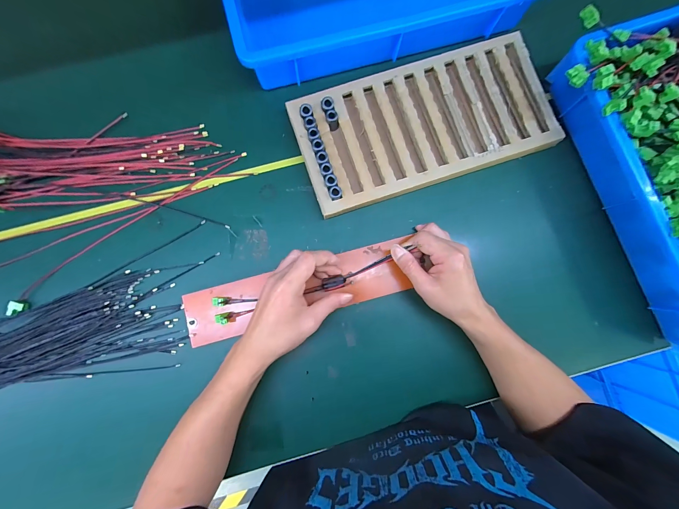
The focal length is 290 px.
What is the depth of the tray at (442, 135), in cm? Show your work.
Edges: (304, 162), (542, 86)
Real size ~ 36.6 cm
Size in the image = sqrt((542 - 304)**2 + (162 - 86)**2) = 250 px
Depth = focal length * real size / size in the image = 290 * 36.6 / 250 = 42.5 cm
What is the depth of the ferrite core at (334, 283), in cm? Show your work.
Edges: (319, 285), (346, 279)
Real size ~ 3.6 cm
Size in the image = sqrt((346 - 319)**2 + (285 - 279)**2) = 28 px
Depth = focal length * real size / size in the image = 290 * 3.6 / 28 = 37.3 cm
